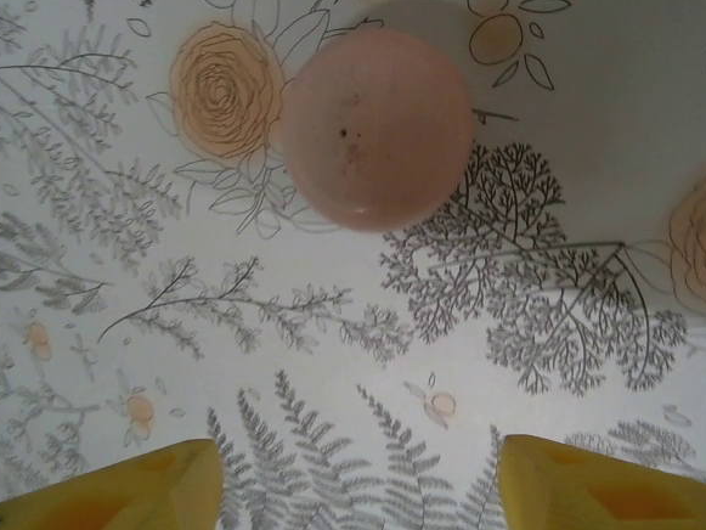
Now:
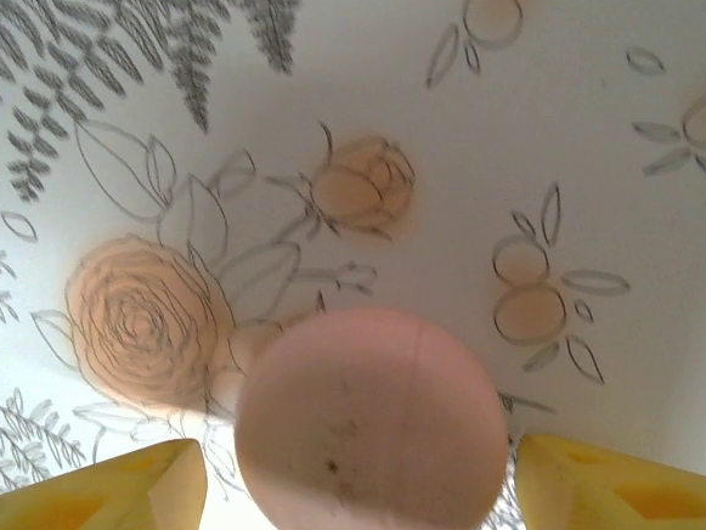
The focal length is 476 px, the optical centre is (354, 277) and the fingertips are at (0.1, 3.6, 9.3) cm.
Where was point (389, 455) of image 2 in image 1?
[380, 116]
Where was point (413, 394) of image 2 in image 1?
[395, 70]
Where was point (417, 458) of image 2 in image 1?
[399, 117]
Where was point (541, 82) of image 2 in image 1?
out of view
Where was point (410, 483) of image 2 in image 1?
[394, 137]
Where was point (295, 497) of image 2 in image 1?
[320, 164]
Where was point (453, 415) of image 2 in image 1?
[424, 83]
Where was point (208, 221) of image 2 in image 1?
[266, 1]
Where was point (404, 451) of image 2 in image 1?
[390, 112]
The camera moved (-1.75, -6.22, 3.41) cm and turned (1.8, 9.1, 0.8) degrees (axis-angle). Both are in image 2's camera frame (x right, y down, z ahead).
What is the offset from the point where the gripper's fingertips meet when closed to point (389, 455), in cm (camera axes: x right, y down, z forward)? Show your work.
In image 1: (380, 116)
Lens distortion: small
Corrected for the turn = (380, 116) rotated by (-1.8, -9.1, -0.8) degrees = (302, 132)
Shift in y = 132 - 455 = -323 px
Pixels from centre = 132 - 277 = -145 px
Depth = (focal length × move down - pixels from centre × move ahead) / shift = (476 × (-6.22) - (-145) × 3.41) / (-323) = (-2960.72 - (-494.45)) / (-323) = -2466.27 / (-323) = 7.6 cm
Right of the camera = (x - centre x) × depth / focal length = (389 - 354) × 7.6 / 476 = 0.6 cm
Down from the camera = (y - centre y) × depth / focal length = (455 - 277) × 7.6 / 476 = 2.8 cm
From the fingertips = (right, down, depth) - fingertips = (0.6, 2.8, 7.6) - (0.1, 3.6, 9.3) = (0.5, -0.8, -1.7) cm
Between the fingers? maybe
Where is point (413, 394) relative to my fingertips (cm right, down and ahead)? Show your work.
In image 1: (395, 70)
Lens distortion: small
Corrected for the turn = (395, 70) rotated by (-1.8, -9.1, -0.8) degrees = (316, 88)
Shift in y = 88 - 394 = -306 px
Pixels from centre = 88 - 277 = -189 px
Depth = (focal length × move down - pixels from centre × move ahead) / shift = (476 × (-6.22) - (-189) × 3.41) / (-306) = (-2960.72 - (-644.49)) / (-306) = -2316.23 / (-306) = 7.6 cm
Right of the camera = (x - centre x) × depth / focal length = (413 - 354) × 7.6 / 476 = 0.9 cm
Down from the camera = (y - centre y) × depth / focal length = (394 - 277) × 7.6 / 476 = 1.9 cm
From the fingertips = (right, down, depth) - fingertips = (0.9, 1.9, 7.6) - (0.1, 3.6, 9.3) = (0.8, -1.7, -1.7) cm
Between the fingers? no
